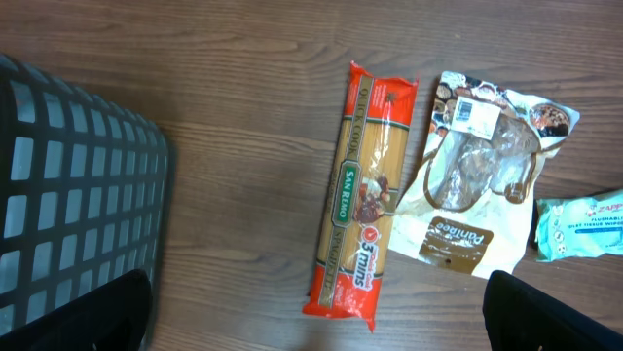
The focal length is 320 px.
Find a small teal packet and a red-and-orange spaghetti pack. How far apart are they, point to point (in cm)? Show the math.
Small teal packet: at (580, 222), depth ≈ 35.5 cm
Red-and-orange spaghetti pack: at (362, 198), depth ≈ 36.9 cm
Offset across the image ≈ 24.7 cm
Depth offset = 36.9 − 35.5 = 1.4 cm
Total distance = √(offset across the image² + depth offset²) = √(24.7² + 1.4²) = 24.7 cm
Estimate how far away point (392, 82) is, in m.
0.364
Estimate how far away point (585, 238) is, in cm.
35.4
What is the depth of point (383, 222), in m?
0.373
